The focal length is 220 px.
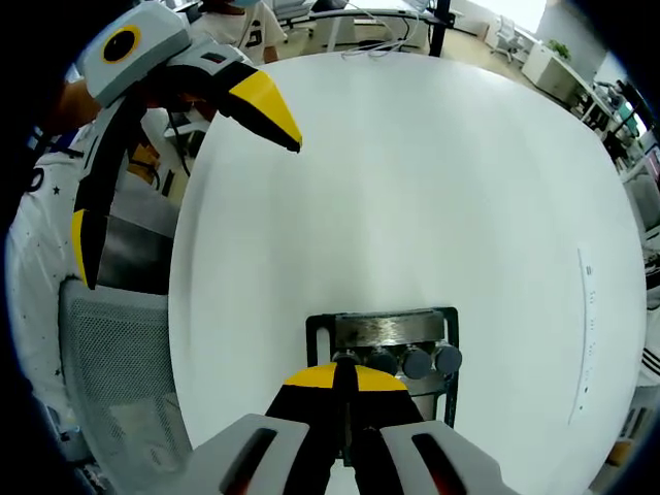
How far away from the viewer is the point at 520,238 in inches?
7.54

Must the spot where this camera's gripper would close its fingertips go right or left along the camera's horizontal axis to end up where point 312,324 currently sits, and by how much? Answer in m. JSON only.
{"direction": "left", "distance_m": 0.027}

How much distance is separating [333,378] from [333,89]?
1.198 feet

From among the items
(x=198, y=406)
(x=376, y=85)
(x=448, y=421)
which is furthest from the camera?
(x=376, y=85)

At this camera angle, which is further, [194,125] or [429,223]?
[194,125]

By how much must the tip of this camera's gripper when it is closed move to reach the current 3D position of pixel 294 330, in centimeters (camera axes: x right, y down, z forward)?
(-4.5, 0.2, 6.6)

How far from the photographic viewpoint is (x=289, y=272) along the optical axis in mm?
204

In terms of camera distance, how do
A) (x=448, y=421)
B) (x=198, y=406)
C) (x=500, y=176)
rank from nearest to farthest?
(x=448, y=421)
(x=198, y=406)
(x=500, y=176)

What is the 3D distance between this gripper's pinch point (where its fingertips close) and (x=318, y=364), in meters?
0.068

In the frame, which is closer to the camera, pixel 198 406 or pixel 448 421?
pixel 448 421

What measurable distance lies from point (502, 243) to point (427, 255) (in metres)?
0.097

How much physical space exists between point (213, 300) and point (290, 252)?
0.100 meters

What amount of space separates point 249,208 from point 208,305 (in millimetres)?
115

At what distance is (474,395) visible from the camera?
0.528 feet

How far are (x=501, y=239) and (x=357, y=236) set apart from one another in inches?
6.43

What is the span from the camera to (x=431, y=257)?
0.196m

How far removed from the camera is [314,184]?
0.732 ft

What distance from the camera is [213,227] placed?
22.3 cm

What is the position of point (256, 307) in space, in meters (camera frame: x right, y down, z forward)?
(-0.080, 0.045, 0.199)

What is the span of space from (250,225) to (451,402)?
0.274m

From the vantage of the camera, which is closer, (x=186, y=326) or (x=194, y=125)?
(x=186, y=326)

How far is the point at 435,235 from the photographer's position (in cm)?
20.1

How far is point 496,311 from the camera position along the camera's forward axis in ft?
0.584

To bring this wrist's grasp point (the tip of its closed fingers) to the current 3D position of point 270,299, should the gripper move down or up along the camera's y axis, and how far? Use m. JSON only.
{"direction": "up", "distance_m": 0.025}

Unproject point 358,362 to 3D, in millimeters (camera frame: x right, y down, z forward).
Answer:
(13, 68, 135)

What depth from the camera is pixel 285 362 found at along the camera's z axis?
7.29 inches

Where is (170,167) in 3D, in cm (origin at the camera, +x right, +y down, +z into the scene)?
(-90.1, -50.1, 83.4)
